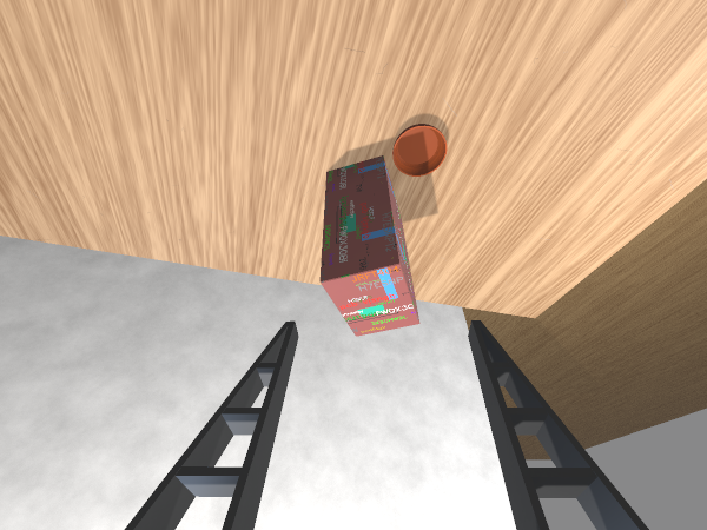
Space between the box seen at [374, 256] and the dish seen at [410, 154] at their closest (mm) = 10
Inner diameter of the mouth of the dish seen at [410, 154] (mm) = 57
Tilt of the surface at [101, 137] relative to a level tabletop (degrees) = 0
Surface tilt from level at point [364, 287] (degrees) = 0
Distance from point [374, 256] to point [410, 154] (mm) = 160
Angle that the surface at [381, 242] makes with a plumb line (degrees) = 0
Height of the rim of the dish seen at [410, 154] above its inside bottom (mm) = 14
